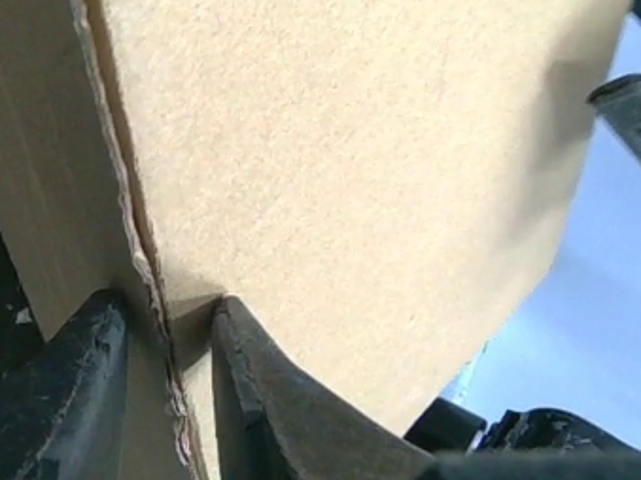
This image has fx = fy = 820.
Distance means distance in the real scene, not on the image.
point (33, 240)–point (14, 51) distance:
48 millimetres
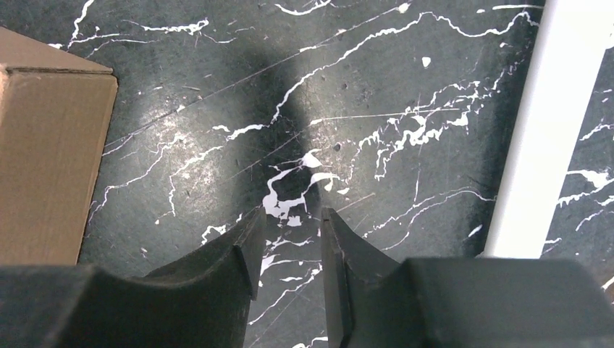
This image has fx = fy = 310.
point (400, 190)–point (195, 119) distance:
111 millimetres
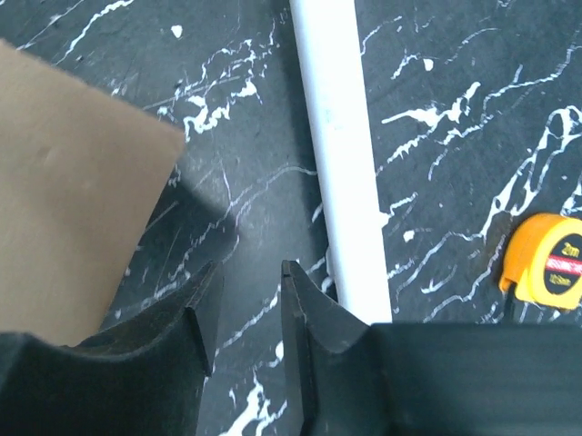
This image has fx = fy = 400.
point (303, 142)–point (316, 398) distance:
138 millimetres
